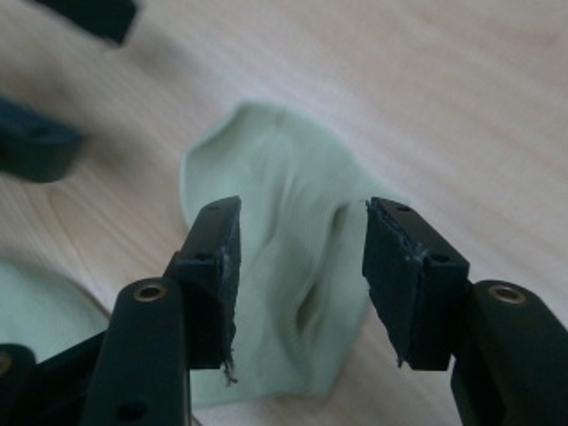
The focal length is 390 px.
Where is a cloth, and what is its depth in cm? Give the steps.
Location: (267, 158)
Endpoints: (283, 108), (299, 394)
Apparent size = sqrt((299 - 283)^2 + (394 - 108)^2) = 286 px
Actual size: about 12.1 cm
Depth = focal length * actual size / apparent size = 390 * 12.1 / 286 = 16.5 cm
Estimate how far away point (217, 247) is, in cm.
7.8
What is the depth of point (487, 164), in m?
0.165
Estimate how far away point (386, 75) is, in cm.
18.5
